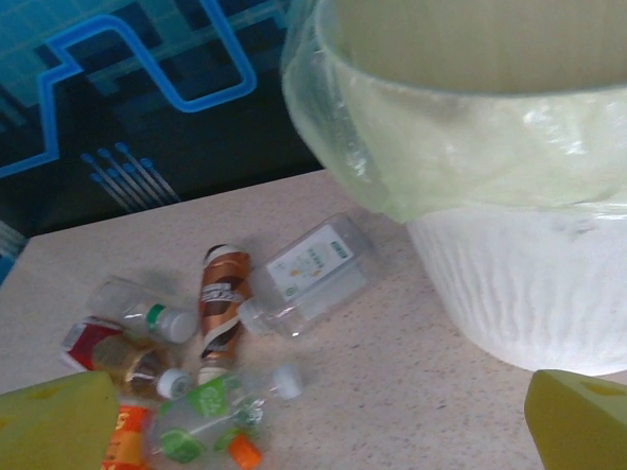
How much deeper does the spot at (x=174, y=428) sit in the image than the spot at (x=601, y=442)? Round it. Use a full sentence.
In this image, the spot at (x=174, y=428) is behind the spot at (x=601, y=442) by roughly 12 inches.
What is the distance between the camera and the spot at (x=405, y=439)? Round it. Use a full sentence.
The spot at (x=405, y=439) has a depth from the camera of 14 inches.
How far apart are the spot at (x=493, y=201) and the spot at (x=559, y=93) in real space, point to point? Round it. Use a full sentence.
In the real scene, the spot at (x=493, y=201) and the spot at (x=559, y=93) are separated by 2 inches, point to point.
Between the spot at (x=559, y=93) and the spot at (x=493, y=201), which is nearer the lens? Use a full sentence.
Looking at the spot at (x=493, y=201) and the spot at (x=559, y=93), what sits nearer the lens is the spot at (x=559, y=93).
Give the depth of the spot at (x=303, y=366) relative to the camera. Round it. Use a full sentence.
The scene depth at the spot at (x=303, y=366) is 17 inches.
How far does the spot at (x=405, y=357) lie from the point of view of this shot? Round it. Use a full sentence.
The z-distance from the camera to the spot at (x=405, y=357) is 16 inches.
